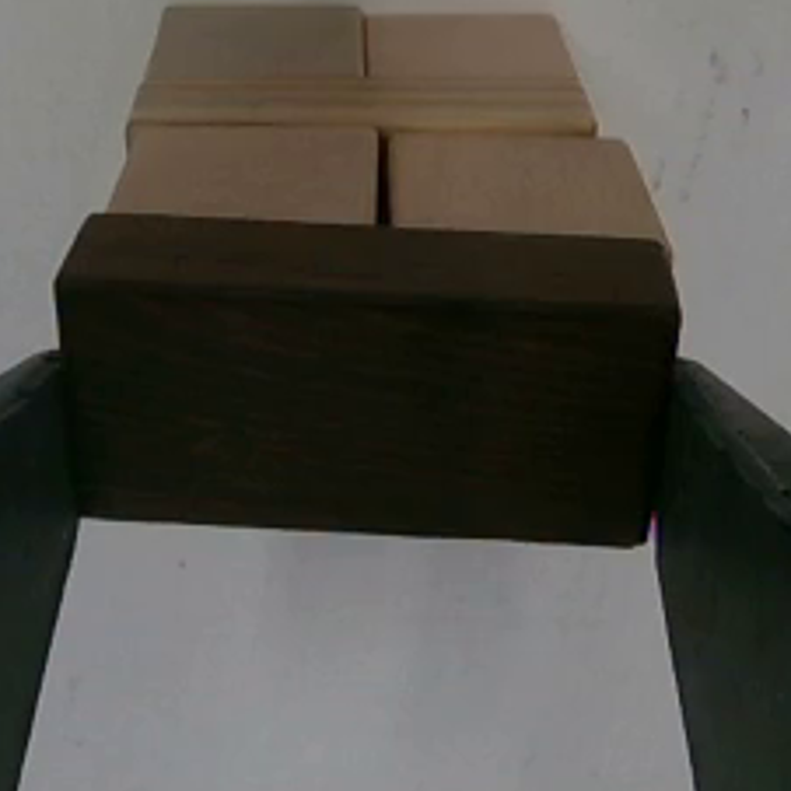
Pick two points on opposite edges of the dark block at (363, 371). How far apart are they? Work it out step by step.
Physical span ~ 3.2 cm
Opposite edges: (356, 528), (371, 228)
Span in the image = sqrt((371 - 356)**2 + (528 - 228)**2) = 300 px
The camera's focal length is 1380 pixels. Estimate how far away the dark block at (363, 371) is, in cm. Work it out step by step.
Distance from the camera = focal length * physical span / span in the image = 1380 * 3.2 / 300 = 14.7 cm
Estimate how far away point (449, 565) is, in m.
0.27
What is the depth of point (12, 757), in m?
0.12
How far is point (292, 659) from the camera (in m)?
0.28
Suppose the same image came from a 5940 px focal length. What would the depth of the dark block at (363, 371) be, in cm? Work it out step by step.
Distance from the camera = focal length * physical span / span in the image = 5940 * 3.2 / 300 = 63.4 cm
